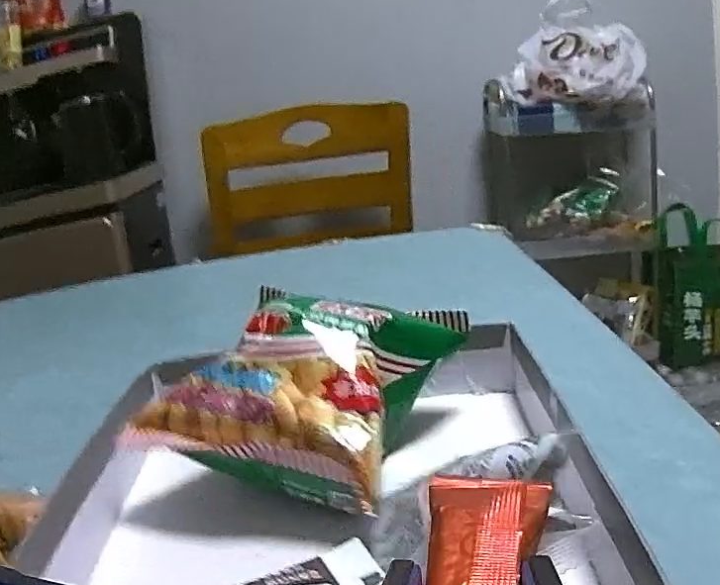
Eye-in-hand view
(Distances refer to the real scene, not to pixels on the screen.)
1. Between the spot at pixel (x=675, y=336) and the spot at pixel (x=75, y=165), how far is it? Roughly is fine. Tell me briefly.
Roughly 4 feet in a straight line.
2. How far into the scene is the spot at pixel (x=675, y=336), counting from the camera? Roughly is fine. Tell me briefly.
About 5 feet from the camera.
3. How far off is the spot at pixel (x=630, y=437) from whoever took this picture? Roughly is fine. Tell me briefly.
Maybe 1 foot.
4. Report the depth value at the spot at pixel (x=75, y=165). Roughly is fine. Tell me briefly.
Close to 5 feet.
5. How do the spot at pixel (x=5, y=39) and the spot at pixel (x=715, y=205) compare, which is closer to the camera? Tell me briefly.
It's the spot at pixel (x=5, y=39).
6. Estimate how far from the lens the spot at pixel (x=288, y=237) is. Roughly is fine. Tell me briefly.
I'd say 5 feet.
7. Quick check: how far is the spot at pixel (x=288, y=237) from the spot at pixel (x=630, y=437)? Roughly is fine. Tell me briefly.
Looks like 4 feet.
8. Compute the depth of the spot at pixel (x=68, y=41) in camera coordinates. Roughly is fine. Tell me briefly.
5 feet, roughly.
